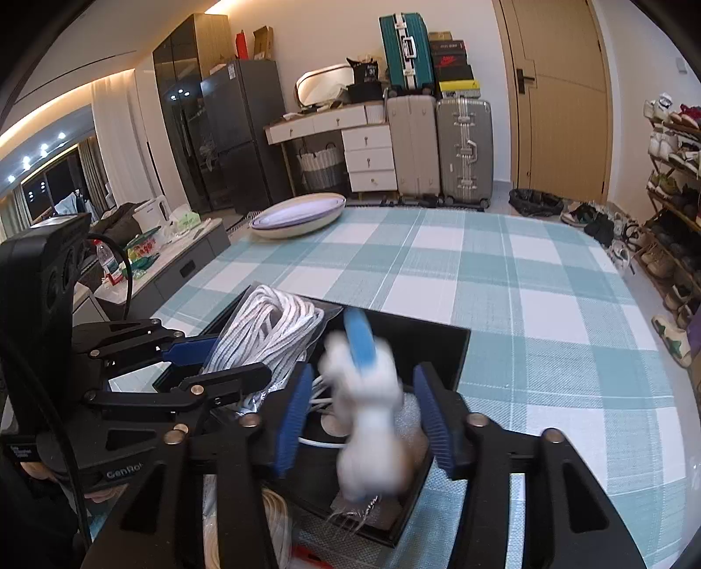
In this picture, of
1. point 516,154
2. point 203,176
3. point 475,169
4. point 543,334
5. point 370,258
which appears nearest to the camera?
point 543,334

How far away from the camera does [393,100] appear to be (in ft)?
4.344

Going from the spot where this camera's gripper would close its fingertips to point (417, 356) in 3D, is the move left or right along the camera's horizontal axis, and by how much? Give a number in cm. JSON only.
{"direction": "right", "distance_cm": 3.3}

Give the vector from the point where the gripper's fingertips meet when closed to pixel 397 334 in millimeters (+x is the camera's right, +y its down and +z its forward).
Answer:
(19, -17, 35)

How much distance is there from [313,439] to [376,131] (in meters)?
1.822

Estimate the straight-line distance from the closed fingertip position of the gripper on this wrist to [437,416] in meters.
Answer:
0.053

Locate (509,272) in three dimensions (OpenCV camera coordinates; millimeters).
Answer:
(182, -39, 299)

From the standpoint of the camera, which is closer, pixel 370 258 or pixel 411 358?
pixel 411 358

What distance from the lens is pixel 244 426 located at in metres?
0.070

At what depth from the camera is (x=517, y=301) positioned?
0.257 m

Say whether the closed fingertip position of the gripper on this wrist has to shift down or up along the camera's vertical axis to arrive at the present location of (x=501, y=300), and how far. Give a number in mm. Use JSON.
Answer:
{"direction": "up", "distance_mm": 39}

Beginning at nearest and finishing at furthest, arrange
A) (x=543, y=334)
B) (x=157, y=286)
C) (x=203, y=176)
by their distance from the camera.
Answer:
1. (x=543, y=334)
2. (x=157, y=286)
3. (x=203, y=176)

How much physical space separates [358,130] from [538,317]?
177.6cm

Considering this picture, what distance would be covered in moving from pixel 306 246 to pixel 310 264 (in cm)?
6.6

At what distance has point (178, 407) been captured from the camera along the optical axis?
0.309 feet

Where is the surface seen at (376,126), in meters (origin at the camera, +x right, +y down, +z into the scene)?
(0.083, -1.159, 1.487)

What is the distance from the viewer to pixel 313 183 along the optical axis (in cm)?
189.9

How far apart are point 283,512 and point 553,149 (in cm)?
243.2

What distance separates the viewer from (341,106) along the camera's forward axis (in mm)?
1468

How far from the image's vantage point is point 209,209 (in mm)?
2515

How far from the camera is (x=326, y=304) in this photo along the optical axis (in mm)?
180

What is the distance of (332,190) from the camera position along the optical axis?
192.7 cm

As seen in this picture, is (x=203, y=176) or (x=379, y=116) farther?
(x=203, y=176)

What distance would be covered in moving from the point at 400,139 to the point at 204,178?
2.084 metres

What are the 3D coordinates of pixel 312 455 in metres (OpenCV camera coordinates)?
(-0.036, 0.106, 0.163)

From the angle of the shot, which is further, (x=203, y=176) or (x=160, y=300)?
(x=203, y=176)

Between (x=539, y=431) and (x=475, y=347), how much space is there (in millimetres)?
96
